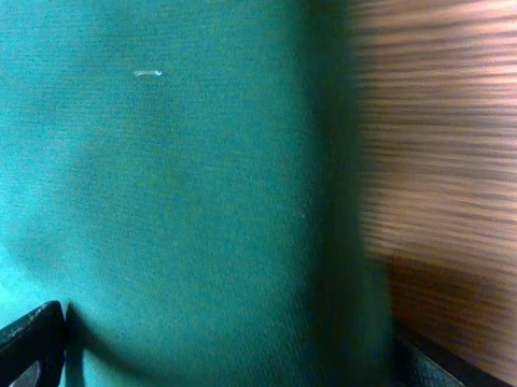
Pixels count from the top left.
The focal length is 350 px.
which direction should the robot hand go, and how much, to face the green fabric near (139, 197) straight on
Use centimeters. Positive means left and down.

+2.4, -2.4

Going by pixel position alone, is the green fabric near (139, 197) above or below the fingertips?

above

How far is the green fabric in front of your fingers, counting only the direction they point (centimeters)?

2.7

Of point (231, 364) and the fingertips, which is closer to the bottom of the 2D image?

point (231, 364)

